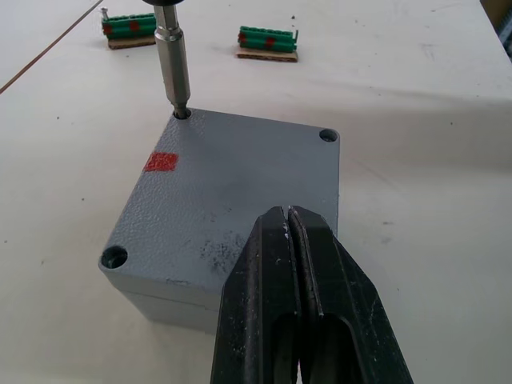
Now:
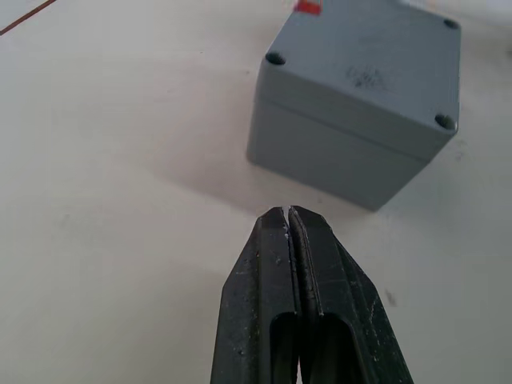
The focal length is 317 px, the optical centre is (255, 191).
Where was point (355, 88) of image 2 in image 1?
[211, 273]
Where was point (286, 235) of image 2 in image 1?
on the gripper
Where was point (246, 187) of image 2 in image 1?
[144, 359]
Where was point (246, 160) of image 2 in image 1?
[145, 319]
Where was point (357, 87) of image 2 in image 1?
[213, 271]
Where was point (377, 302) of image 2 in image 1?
on the gripper
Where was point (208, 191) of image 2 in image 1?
[99, 378]
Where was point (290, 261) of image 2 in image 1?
on the gripper
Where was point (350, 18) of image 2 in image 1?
[210, 162]
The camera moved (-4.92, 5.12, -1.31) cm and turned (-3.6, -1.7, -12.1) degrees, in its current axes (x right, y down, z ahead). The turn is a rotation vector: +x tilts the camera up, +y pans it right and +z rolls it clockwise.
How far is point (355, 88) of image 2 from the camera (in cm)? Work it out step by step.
Same point in image 1: (211, 273)
Lens distortion: small
With the camera's turn undone = (211, 273) rotated by (3.6, 1.7, 12.1) degrees = (207, 242)
Disparity in y = 242 - 88 = 154 px
Pixels from centre = 242 - 191 = 51 px
Depth = (focal length * move down - pixels from centre * move ahead) / disparity = (317 * 5.12 - 51 * (-1.31)) / 154 = (1623.04 - (-66.81)) / 154 = 1689.85 / 154 = 11.0 cm
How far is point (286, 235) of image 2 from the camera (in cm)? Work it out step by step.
Same point in image 1: it moves with the camera, so can't triangulate
Depth ~ 7.5 cm
